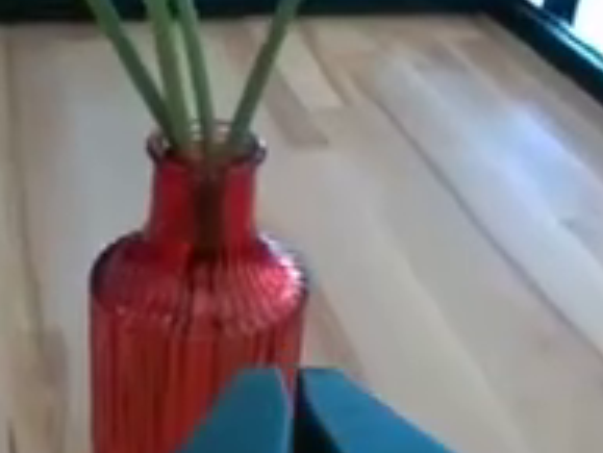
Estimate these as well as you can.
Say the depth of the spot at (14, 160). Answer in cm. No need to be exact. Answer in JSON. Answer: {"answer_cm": 50}
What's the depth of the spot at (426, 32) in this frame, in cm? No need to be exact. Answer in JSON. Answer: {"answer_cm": 72}
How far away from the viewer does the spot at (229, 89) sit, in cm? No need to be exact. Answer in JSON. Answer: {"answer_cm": 60}
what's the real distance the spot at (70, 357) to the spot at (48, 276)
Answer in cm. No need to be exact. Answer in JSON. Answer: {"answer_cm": 6}
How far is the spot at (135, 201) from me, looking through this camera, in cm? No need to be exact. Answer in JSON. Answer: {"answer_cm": 48}
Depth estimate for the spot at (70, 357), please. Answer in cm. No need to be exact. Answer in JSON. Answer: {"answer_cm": 37}
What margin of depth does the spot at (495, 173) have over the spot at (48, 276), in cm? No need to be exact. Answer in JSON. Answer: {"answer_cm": 12}
